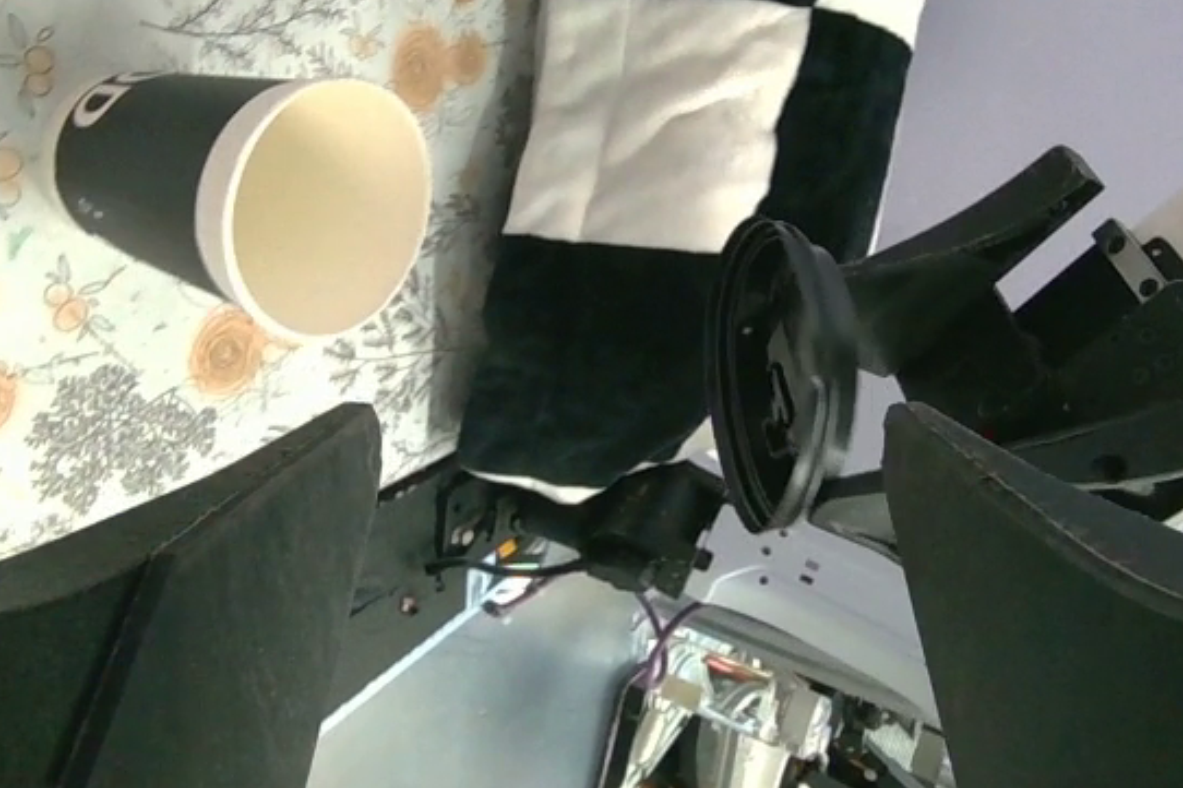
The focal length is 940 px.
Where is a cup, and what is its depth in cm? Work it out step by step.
Location: (319, 195)
Edge pixels: (55, 199), (426, 216)
Apparent size = √((426 - 55)² + (216 - 199)²) = 371 px
Actual size ≈ 12.4 cm
Depth = focal length · actual size / apparent size = 940 · 12.4 / 371 = 31.4 cm
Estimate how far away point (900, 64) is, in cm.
60.6
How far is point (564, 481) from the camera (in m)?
0.564
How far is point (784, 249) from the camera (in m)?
0.252
